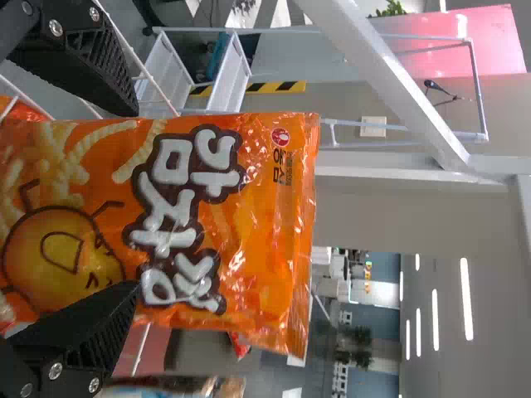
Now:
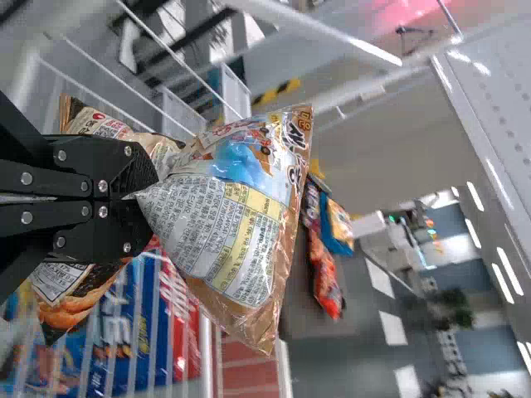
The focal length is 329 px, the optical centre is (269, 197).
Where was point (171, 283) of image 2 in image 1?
out of view
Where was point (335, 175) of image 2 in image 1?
hidden
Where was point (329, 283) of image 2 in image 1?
hidden
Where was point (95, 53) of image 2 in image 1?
out of view
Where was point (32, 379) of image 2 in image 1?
out of view
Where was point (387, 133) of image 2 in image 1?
[371, 179]
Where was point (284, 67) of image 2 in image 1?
[297, 65]
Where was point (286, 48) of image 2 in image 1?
[306, 46]
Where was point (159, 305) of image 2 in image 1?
out of view
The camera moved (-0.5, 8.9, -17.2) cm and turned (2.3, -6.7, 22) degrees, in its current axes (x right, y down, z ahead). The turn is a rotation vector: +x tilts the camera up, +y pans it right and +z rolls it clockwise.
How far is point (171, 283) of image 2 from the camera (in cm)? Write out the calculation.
Match in image 1: out of view, so can't triangulate
Estimated depth ≈ 39.6 cm
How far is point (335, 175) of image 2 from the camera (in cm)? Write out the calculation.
Match in image 1: hidden, so can't triangulate
Estimated depth ≈ 176.9 cm
